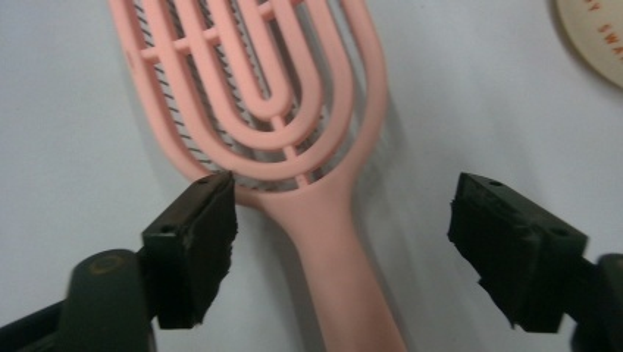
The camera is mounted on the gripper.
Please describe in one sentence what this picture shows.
A pink vented hairbrush lies on a pale surface between two dark gripper fingers, with part of a round beige object bearing orange lettering at the upper right.
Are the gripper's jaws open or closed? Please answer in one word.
Open
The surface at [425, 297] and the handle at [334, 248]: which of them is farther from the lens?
The surface at [425, 297]
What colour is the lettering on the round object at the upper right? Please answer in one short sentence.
The lettering is orange.
